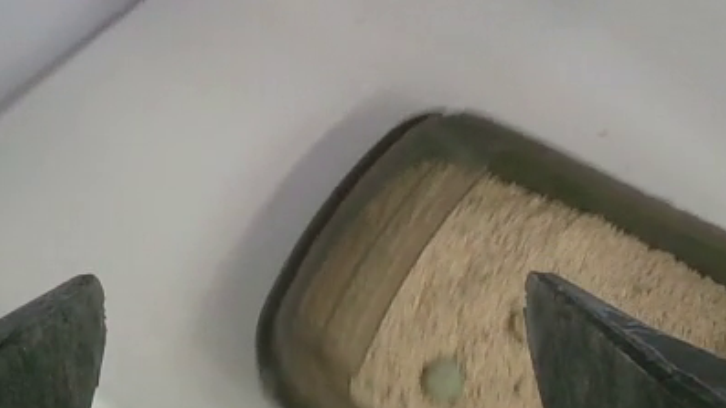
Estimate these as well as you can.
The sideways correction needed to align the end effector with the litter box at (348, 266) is 2.0 centimetres to the right.
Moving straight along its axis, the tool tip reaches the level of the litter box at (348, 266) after 19.8 centimetres.
